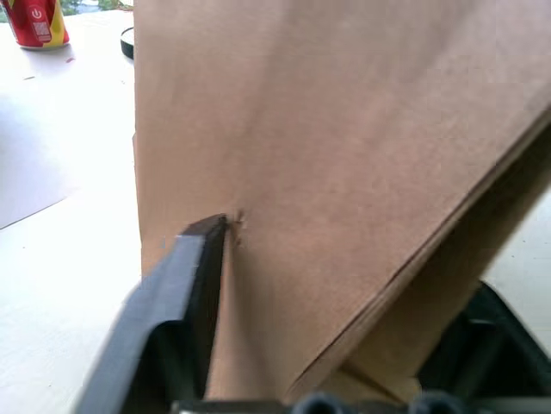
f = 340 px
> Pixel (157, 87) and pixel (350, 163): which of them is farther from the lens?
pixel (157, 87)
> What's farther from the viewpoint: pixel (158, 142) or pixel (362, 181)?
pixel (158, 142)
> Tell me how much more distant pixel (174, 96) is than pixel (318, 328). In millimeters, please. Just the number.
40
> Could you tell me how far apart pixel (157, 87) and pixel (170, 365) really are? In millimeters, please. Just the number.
91
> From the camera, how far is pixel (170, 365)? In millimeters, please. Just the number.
64
